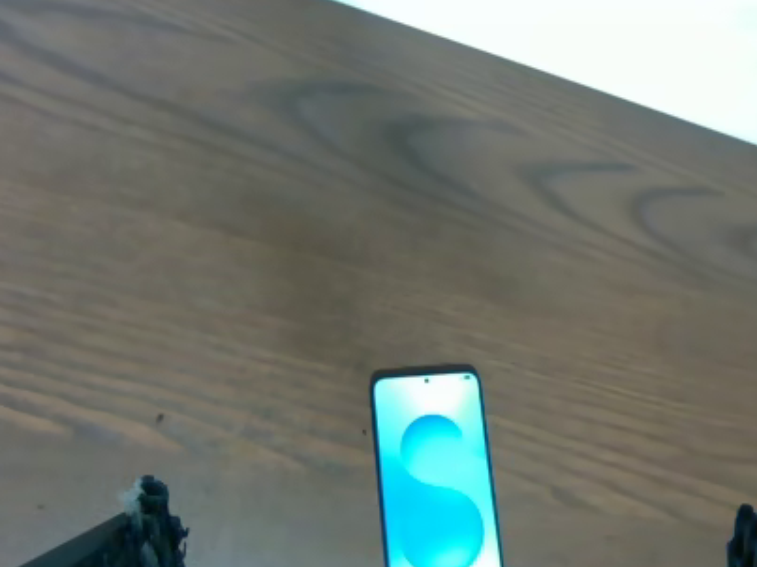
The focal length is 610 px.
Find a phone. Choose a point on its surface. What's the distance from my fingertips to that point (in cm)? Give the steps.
Where the fingertips would meet: pixel (453, 548), depth ≈ 9.5 cm
Phone: pixel (444, 564), depth ≈ 38.2 cm
Ahead = object depth - fingertip depth = 38.2 - 9.5 = 28.7 cm
Right of the fingertips ≈ -0.9 cm
Down from the fingertips ≈ 11.1 cm
Straight-line distance = √(ahead² + right² + down²) = √(28.7² + (-0.9)² + 11.1²) = 30.8 cm
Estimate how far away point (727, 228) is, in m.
0.536
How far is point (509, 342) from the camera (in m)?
0.444
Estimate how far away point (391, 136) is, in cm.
45.7
